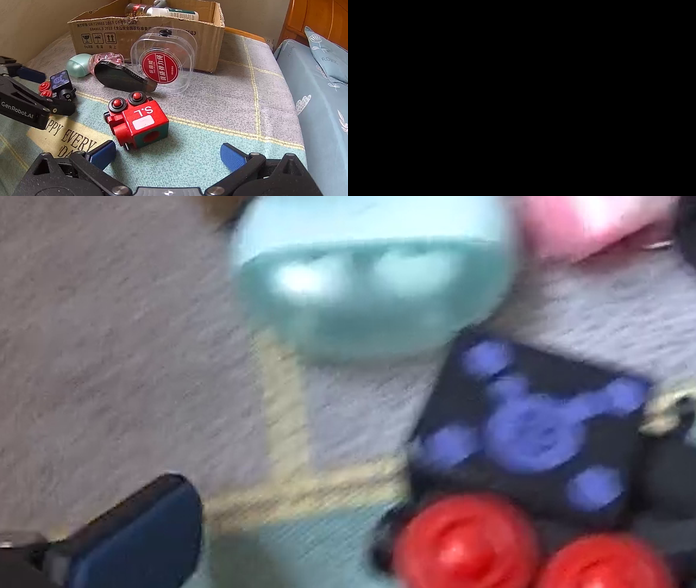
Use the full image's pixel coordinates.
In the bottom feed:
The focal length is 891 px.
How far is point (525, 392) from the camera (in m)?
0.142
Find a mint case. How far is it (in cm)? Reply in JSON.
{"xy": [369, 262], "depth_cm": 17.2}
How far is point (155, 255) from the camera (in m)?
0.202
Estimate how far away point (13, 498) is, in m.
0.163
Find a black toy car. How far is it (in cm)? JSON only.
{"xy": [546, 501], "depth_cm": 13.0}
